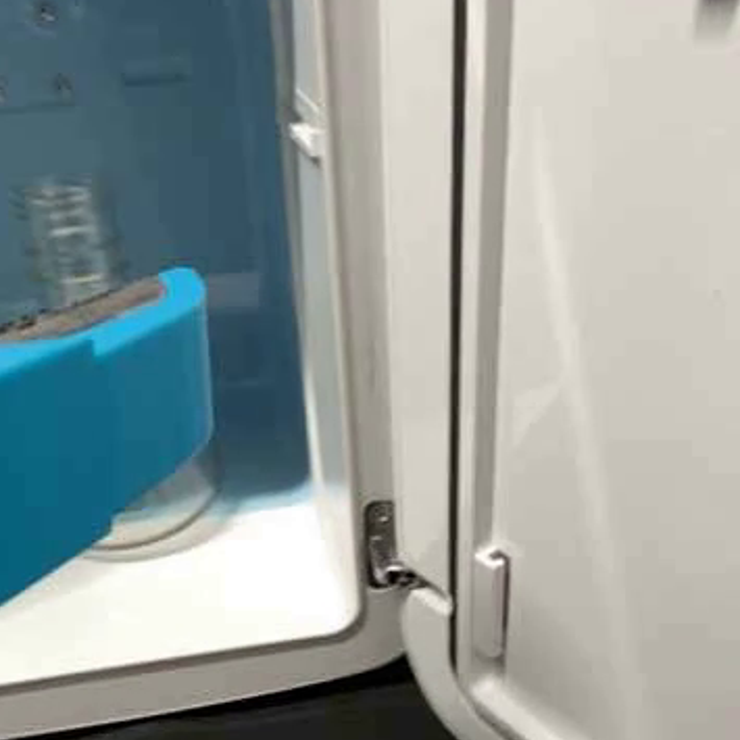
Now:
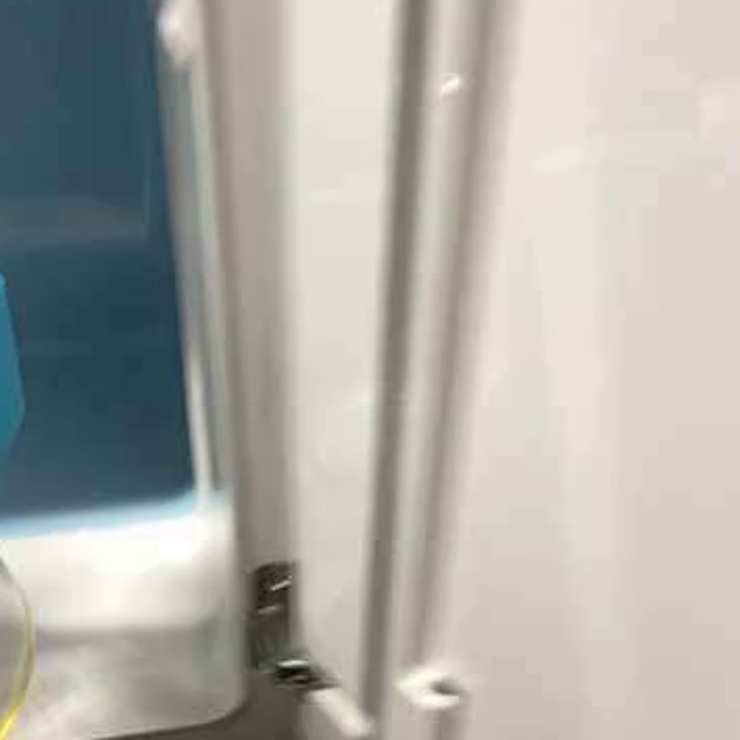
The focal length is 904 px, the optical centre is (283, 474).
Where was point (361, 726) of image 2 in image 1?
[448, 606]
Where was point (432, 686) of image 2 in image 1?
[489, 556]
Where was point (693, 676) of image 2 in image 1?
[638, 495]
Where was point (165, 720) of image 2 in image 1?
[303, 632]
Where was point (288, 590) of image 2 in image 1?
[390, 522]
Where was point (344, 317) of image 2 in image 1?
[421, 315]
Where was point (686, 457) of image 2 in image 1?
[617, 362]
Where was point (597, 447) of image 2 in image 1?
[572, 367]
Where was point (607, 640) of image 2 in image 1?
[592, 488]
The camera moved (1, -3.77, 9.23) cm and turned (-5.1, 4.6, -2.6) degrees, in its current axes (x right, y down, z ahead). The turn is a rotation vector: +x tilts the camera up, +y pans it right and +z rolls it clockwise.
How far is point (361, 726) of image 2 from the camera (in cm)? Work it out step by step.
In image 1: (448, 606)
Lens distortion: small
With the camera's turn undone = (448, 606) rotated by (5.1, -4.6, 2.6) degrees = (369, 529)
Parallax in y = 529 − 726 = -197 px
Pixels from centre = 529 − 474 = 55 px
Depth = (focal length × move down − pixels from centre × move ahead) / parallax = (904 × (-3.77) − 55 × 9.23) / (-197) = (-3408.08 − 507.65) / (-197) = -3915.73 / (-197) = 19.9 cm
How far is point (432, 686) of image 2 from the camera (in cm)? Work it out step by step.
In image 1: (489, 556)
Lens distortion: small
With the camera's turn undone = (489, 556) rotated by (5.1, -4.6, 2.6) degrees = (411, 482)
Parallax in y = 482 − 686 = -204 px
Pixels from centre = 482 − 474 = 8 px
Depth = (focal length × move down − pixels from centre × move ahead) / parallax = (904 × (-3.77) − 8 × 9.23) / (-204) = (-3408.08 − 73.84) / (-204) = -3481.92 / (-204) = 17.1 cm
